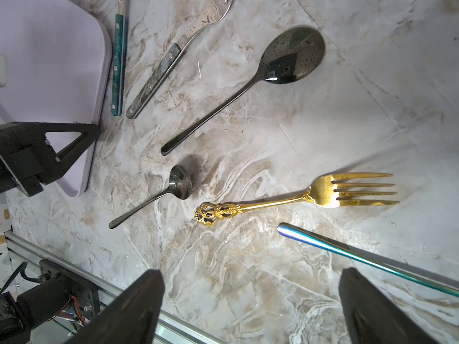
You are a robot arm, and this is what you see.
Relative to the gripper, the rainbow-tinted spoon @ (378,261) is on the right.
Centering the claw on the large black spoon @ (269,72) means moving it 0.5 inches to the right and 2.8 inches up.
From the end effector fingertips to the smaller black spoon @ (178,181) it is 6.4 inches.
Measured from the fingertips, the gold fork @ (319,193) is 4.3 inches away.
In camera coordinates, the large black spoon @ (269,72) has a depth of 7.4 inches.
Depth-wise, along the approach, the rainbow-tinted spoon @ (378,261) lies in front of the fingers by 2.3 inches.
